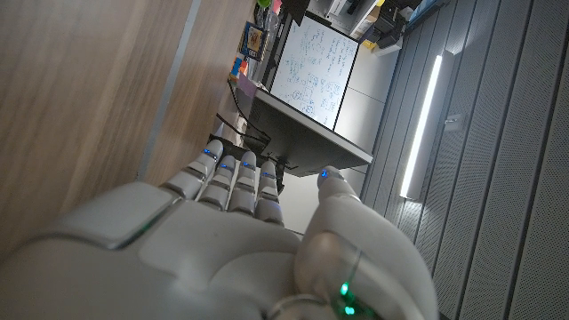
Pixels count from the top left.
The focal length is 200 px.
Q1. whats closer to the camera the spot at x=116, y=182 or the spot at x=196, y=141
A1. The spot at x=116, y=182

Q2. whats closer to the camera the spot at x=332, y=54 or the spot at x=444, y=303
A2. The spot at x=444, y=303

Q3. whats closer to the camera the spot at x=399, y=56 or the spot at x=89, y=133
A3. The spot at x=89, y=133

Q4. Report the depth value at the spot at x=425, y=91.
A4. 190 cm

